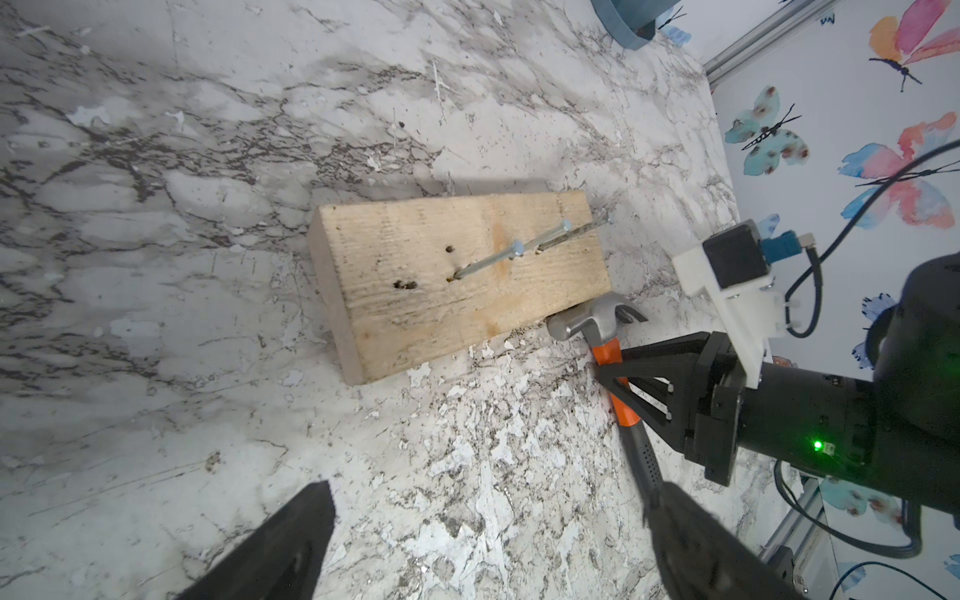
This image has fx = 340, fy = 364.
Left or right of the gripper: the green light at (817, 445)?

Right

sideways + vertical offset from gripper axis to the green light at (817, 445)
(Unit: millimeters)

178 mm right and 56 mm down

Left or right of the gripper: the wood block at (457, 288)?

Left

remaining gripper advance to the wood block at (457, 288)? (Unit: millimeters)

Approx. 108 mm

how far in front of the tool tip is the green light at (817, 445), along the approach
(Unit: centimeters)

Approx. 6.7 cm

